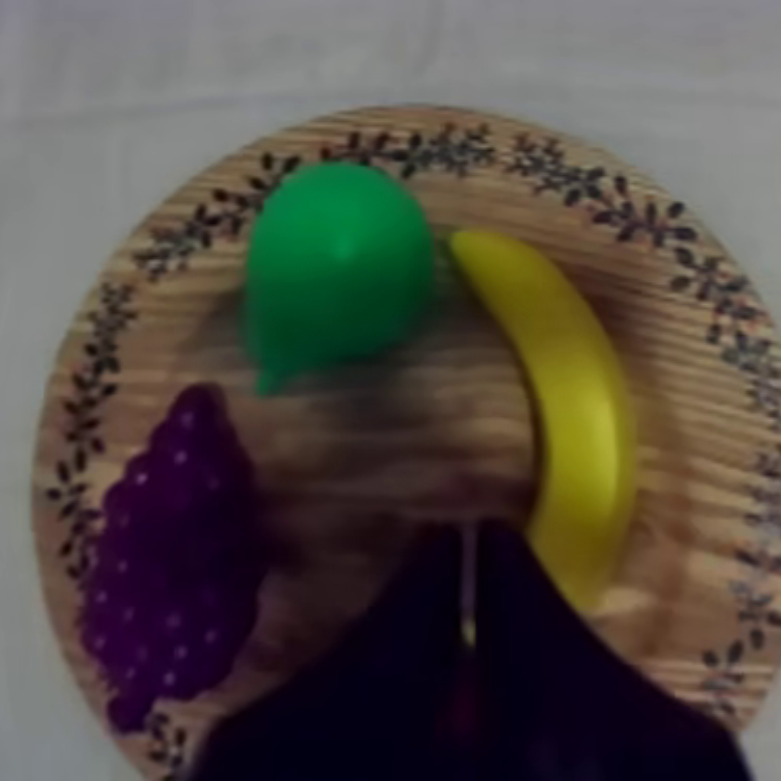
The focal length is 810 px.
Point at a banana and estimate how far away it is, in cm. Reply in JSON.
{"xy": [578, 426], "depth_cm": 26.0}
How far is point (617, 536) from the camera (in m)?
0.273
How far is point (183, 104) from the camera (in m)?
0.303
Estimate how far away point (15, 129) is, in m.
0.303
